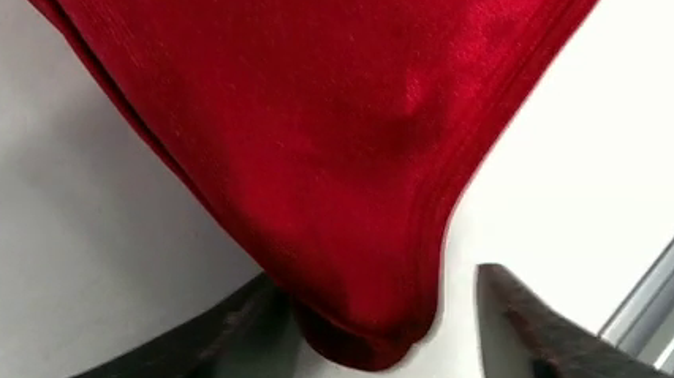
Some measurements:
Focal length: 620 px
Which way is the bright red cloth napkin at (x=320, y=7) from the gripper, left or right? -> Left
